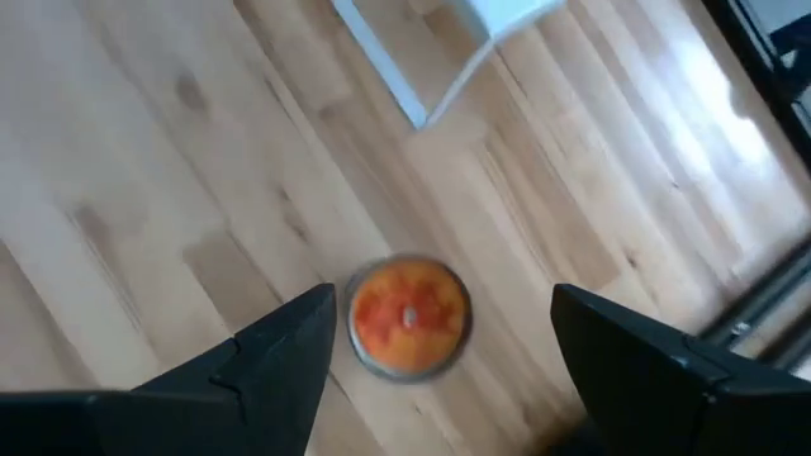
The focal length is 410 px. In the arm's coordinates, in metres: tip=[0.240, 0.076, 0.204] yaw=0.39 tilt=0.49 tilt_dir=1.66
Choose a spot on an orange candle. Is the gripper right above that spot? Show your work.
Orange candle: at (411, 316)
Where the gripper would land: (395, 282)
Gap right in the image ≈ 0.011 m
Gap up in the image ≈ -0.022 m
Image right, in the arm's axes = (cos(yaw), sin(yaw)) = (cos(0.39), sin(0.39)) = (0.925, 0.380)
Image up, in the arm's axes = (-sin(yaw), cos(yaw)) = (-0.380, 0.925)
Move = gap right · image right + gap up · image up = 0.011 · (0.925, 0.380) + (-0.022) · (-0.380, 0.925) = (0.019, -0.016) m
Goal = tip + move = (0.240, 0.076) + (0.019, -0.016) = (0.259, 0.060) m
Distance to move = √(0.019² + (-0.016)²) = 0.025 m
Lined up (within 0.02 m)? 0.025 ≥ 0.02, so no
